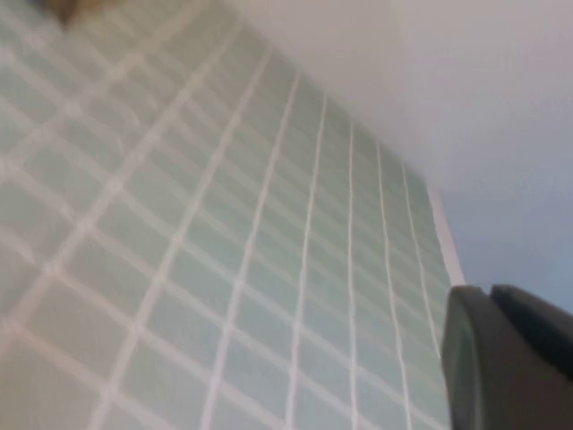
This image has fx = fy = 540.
Point to the pale wall. Answer in JSON. Answer: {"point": [466, 81]}
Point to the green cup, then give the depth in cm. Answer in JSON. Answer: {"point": null, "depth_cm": null}
